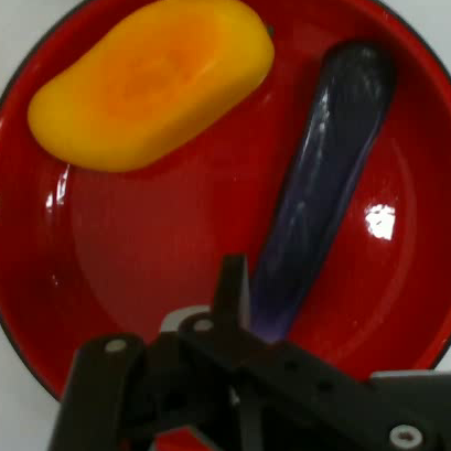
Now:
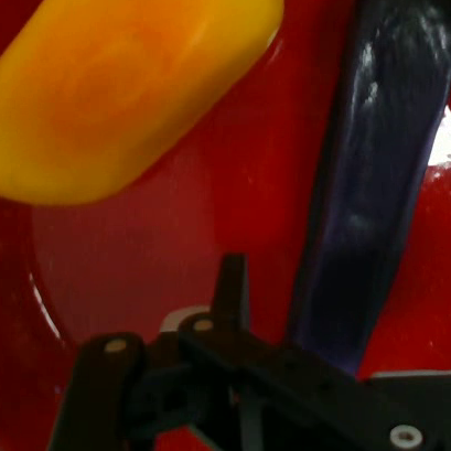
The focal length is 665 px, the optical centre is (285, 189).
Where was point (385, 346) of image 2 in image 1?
[319, 322]
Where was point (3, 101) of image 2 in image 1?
[72, 90]
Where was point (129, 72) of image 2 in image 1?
[160, 80]
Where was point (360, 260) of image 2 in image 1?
[302, 238]
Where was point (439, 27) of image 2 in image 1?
[375, 81]
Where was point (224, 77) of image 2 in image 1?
[224, 96]
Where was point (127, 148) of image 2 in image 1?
[150, 133]
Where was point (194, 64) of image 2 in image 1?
[205, 81]
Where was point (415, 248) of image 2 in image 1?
[350, 248]
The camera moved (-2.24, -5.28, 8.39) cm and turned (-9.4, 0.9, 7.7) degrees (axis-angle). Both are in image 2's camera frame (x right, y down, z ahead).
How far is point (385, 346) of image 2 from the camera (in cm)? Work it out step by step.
In image 1: (319, 322)
Lens distortion: small
Without the rotation = (319, 322) rotated by (9.4, -0.9, -7.7) degrees = (318, 207)
Shift in y = 207 - 346 = -139 px
Pixels from centre = 207 - 189 = 18 px
Depth = (focal length × move down - pixels from centre × move ahead) / shift = (665 × (-5.28) - 18 × 8.39) / (-139) = (-3511.2 - 151.02) / (-139) = -3662.22 / (-139) = 26.3 cm
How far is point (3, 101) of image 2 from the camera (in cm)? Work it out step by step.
In image 1: (72, 90)
Lens distortion: small
Without the rotation = (72, 90) rotated by (9.4, -0.9, -7.7) degrees = (33, 6)
Shift in y = 6 - 101 = -95 px
Pixels from centre = 6 - 189 = -183 px
Depth = (focal length × move down - pixels from centre × move ahead) / shift = (665 × (-5.28) - (-183) × 8.39) / (-95) = (-3511.2 - (-1535.37)) / (-95) = -1975.83 / (-95) = 20.8 cm
